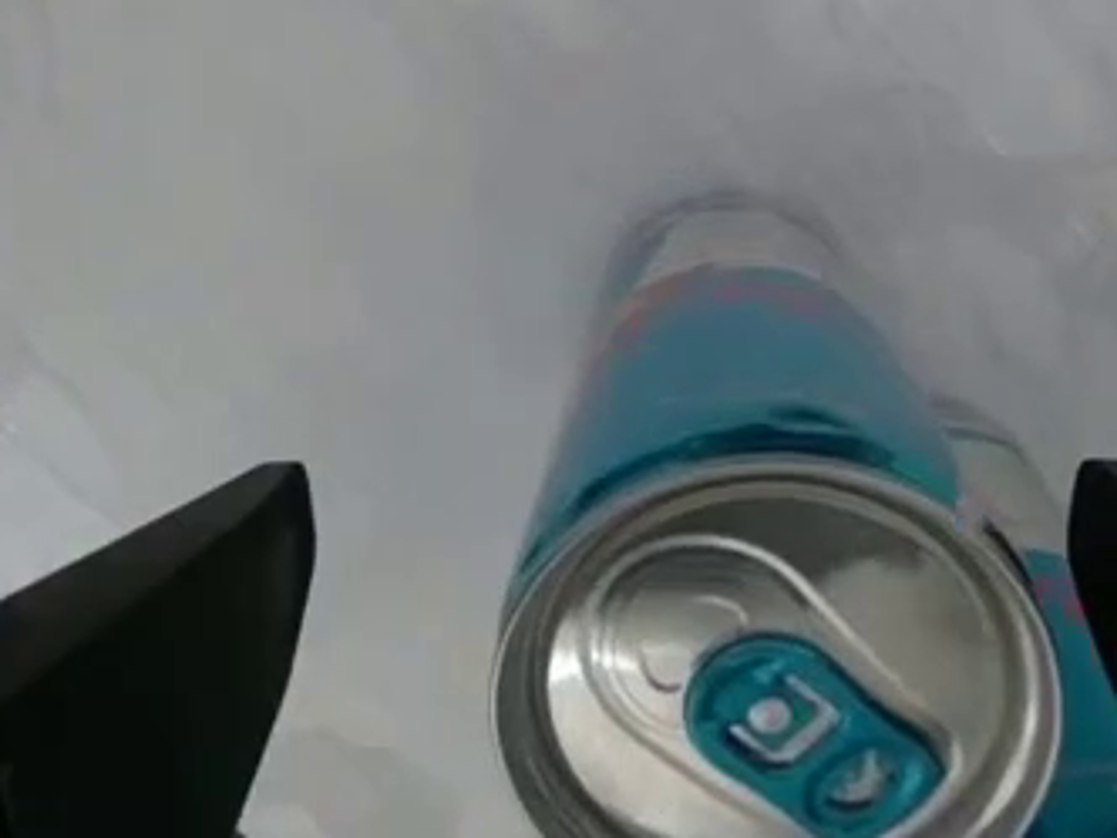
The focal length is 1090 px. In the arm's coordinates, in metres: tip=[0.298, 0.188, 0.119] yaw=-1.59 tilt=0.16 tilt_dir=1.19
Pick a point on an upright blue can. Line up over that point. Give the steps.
Upright blue can: pixel (775, 705)
Going straight down, the gripper lands at: (707, 513)
Offset right in the image ≈ 0.007 m
Offset up in the image ≈ -0.013 m
Image right, in the arm's axes = (cos(yaw), sin(yaw)) = (cos(-1.59), sin(-1.59)) = (-0.019, -1.000)
Image up, in the arm's axes = (-sin(yaw), cos(yaw)) = (1.000, -0.019)
Move = offset right × image right + offset up × image up = 0.007 × (-0.019, -1.000) + (-0.013) × (1.000, -0.019) = (-0.013, -0.007) m
New position = tip + move = (0.298, 0.188) + (-0.013, -0.007) = (0.285, 0.181) m
Length of the move = √((-0.013)² + (-0.007)²) = 0.015 m
Lined up before the move (within 0.02 m)? 0.015 < 0.02, so yes
